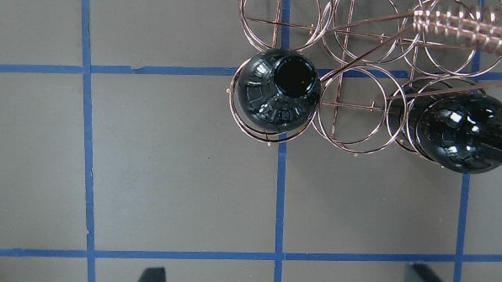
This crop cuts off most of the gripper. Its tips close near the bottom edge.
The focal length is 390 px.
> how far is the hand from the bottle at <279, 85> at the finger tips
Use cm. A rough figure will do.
11 centimetres
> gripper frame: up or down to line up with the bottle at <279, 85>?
up
